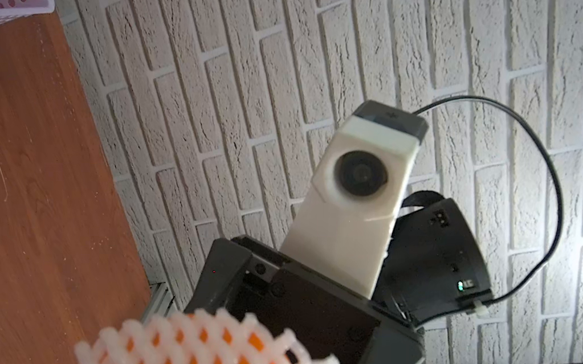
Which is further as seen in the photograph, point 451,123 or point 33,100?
point 451,123

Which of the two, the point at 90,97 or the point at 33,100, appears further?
the point at 90,97

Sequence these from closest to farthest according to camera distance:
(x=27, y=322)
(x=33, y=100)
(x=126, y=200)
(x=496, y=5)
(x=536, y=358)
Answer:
(x=27, y=322), (x=33, y=100), (x=496, y=5), (x=126, y=200), (x=536, y=358)

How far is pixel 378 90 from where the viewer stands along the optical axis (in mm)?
632

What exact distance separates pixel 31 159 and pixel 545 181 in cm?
72.1

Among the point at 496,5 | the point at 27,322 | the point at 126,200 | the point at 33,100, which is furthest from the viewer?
the point at 126,200

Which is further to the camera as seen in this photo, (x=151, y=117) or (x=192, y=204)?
(x=192, y=204)

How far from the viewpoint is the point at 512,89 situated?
0.635m

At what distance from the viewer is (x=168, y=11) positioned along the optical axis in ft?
1.935

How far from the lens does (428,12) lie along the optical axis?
60.7 cm

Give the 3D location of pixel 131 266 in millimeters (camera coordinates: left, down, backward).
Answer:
(272, 135, -604)

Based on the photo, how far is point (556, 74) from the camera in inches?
24.88

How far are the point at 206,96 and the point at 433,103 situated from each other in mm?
331

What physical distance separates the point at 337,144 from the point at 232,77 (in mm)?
464

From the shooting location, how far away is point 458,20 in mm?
609

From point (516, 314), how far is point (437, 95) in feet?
1.254

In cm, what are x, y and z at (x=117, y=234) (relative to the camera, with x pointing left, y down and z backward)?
(28.4, 7.9, -57.9)

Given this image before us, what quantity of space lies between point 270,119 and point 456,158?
0.285 metres

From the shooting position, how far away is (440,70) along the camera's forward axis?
625 mm

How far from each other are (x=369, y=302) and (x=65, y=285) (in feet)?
1.354

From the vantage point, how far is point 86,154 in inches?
20.99

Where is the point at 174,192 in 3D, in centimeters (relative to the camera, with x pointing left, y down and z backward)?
(21.6, 1.8, -67.5)

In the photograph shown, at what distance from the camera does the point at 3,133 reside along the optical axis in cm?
37.3
